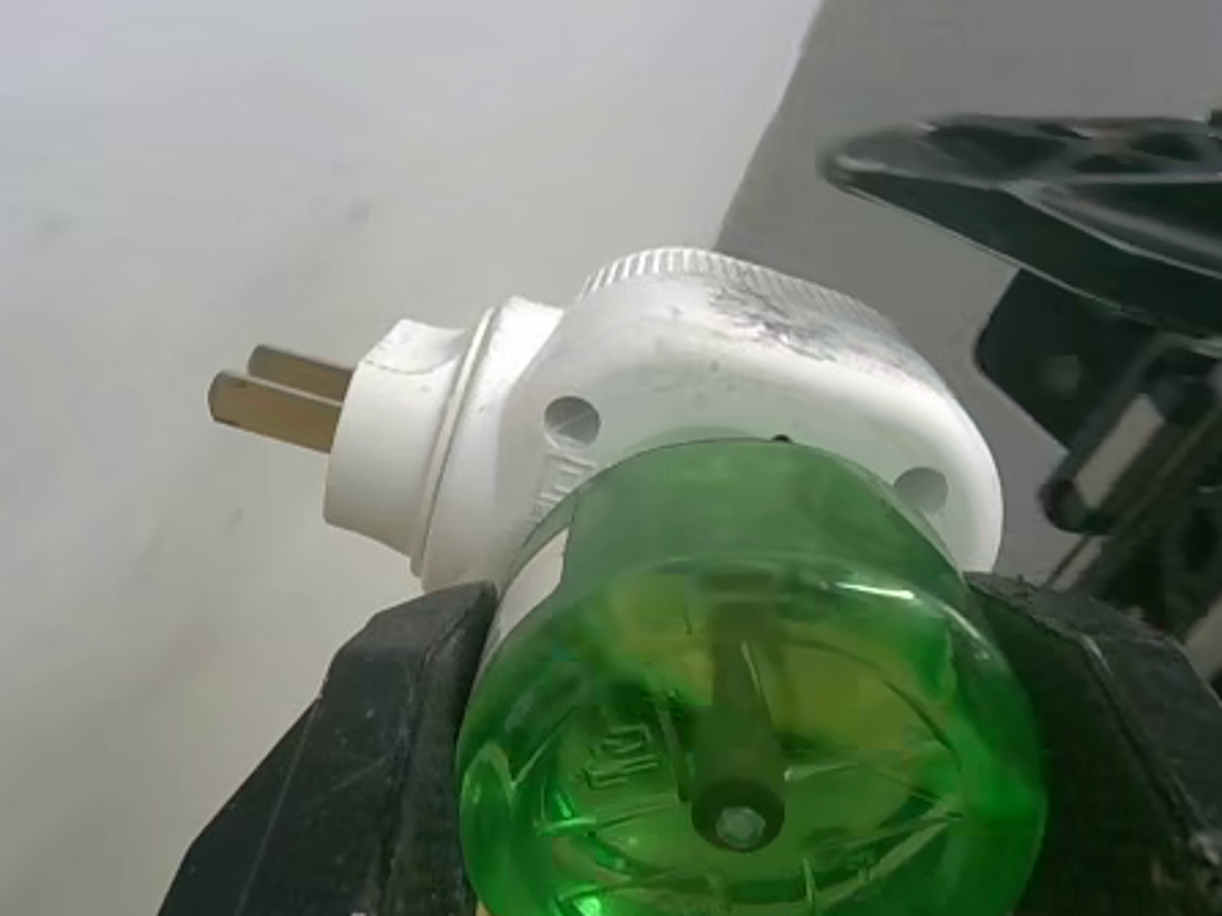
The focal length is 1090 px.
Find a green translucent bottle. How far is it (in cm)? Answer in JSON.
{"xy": [753, 750], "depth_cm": 7.5}
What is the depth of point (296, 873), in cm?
6.1
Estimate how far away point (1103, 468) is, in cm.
14.8
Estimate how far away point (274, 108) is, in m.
0.188
